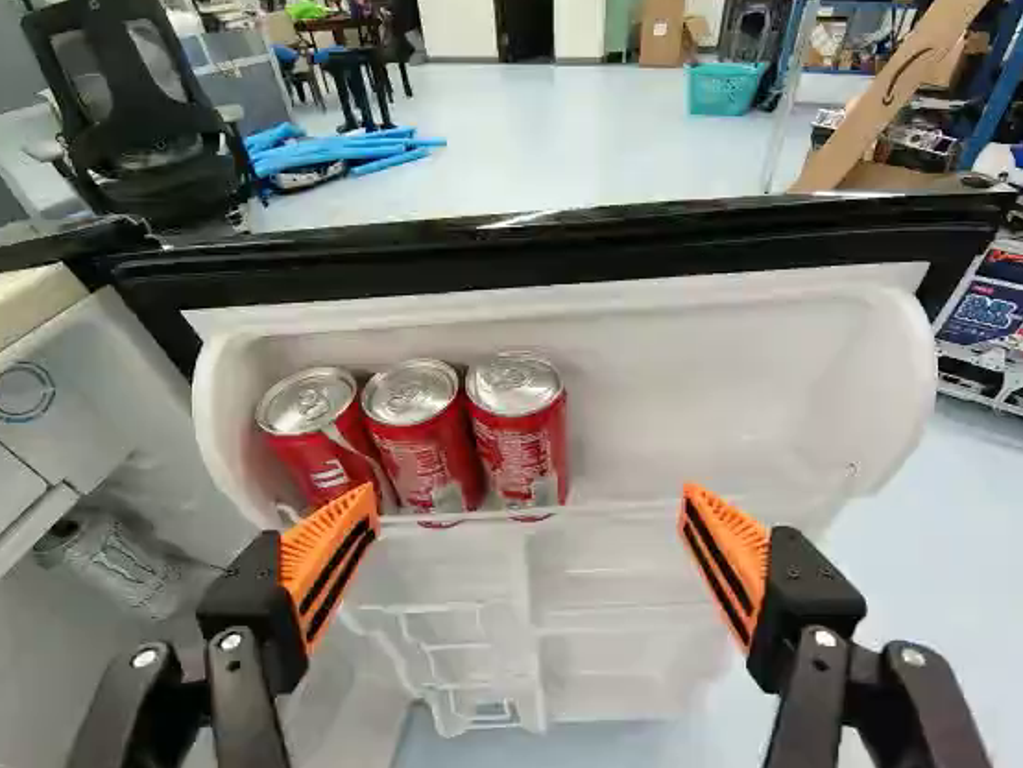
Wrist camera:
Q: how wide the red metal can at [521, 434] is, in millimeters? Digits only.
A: 51
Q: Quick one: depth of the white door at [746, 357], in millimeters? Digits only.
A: 267
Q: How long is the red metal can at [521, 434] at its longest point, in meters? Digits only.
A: 0.09
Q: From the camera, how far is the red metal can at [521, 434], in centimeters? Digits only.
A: 23
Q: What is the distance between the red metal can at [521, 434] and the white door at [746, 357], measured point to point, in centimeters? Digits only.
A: 15
